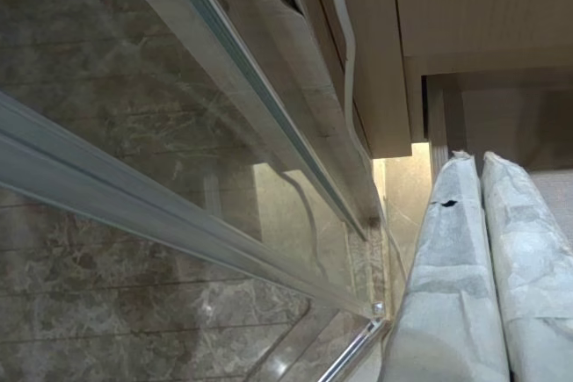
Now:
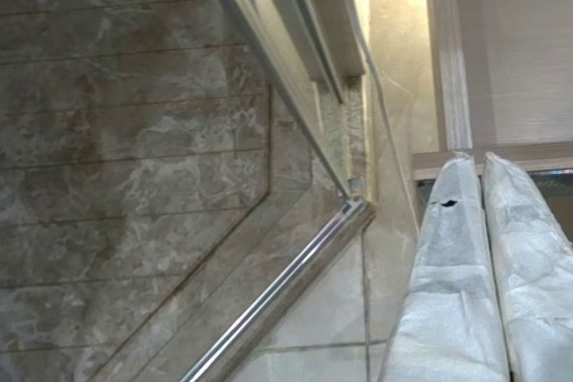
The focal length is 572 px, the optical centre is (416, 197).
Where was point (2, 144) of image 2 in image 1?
[98, 268]
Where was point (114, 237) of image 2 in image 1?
[190, 345]
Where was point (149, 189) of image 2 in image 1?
[216, 306]
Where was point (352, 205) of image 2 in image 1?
[375, 324]
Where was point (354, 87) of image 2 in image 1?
[375, 226]
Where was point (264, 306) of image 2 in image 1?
out of view
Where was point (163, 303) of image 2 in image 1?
out of view
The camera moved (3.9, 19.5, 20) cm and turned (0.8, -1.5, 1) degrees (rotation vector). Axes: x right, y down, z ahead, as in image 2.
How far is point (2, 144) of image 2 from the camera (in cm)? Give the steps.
Match in image 1: (98, 268)
Lens distortion: small
Without the rotation = (98, 268) rotated by (-0.8, 1.5, -1) degrees = (118, 280)
Disparity in y = 280 - 144 = 136 px
Pixels from centre = 280 - 197 = 83 px
Depth = (focal length * move down - pixels from centre * move ahead) / disparity = (572 * 19.5 - 83 * 20) / 136 = (11154 - 1660) / 136 = 9494 / 136 = 69.8 cm
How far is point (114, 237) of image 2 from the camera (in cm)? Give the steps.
Match in image 1: (190, 345)
Lens distortion: small
Without the rotation = (190, 345) rotated by (-0.8, 1.5, -1) degrees = (209, 356)
Disparity in y = 356 - 237 = 119 px
Pixels from centre = 356 - 197 = 159 px
Depth = (focal length * move down - pixels from centre * move ahead) / disparity = (572 * 19.5 - 159 * 20) / 119 = (11154 - 3180) / 119 = 7974 / 119 = 67.0 cm
